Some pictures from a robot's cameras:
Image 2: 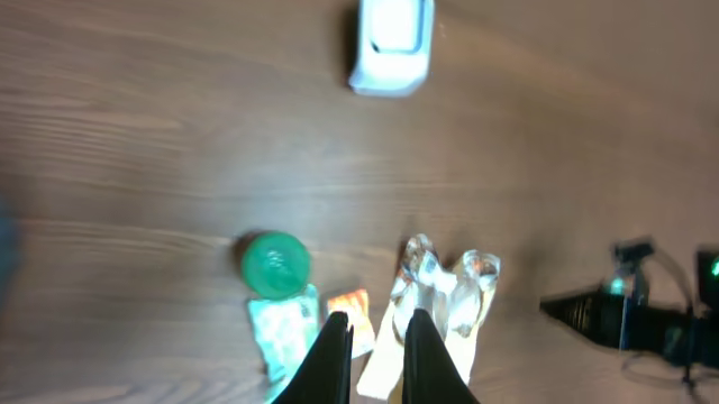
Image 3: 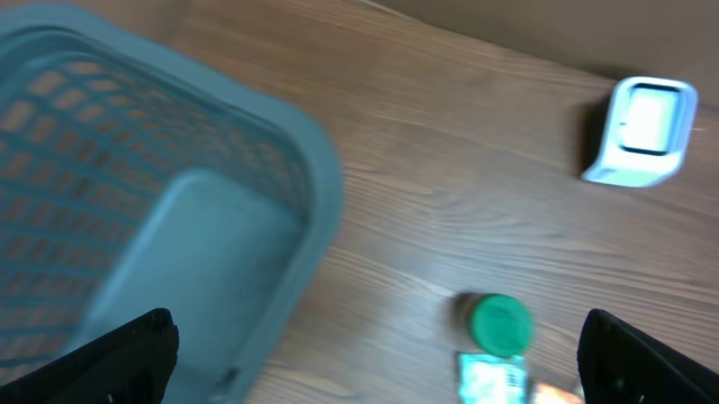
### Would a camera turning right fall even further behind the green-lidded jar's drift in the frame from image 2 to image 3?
no

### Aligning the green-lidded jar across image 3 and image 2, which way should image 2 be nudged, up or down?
down

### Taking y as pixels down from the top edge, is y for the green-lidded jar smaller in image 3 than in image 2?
no

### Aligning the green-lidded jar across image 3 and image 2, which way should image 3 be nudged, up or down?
up

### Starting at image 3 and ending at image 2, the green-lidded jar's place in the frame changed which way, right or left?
left

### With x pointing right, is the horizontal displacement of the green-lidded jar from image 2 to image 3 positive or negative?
positive

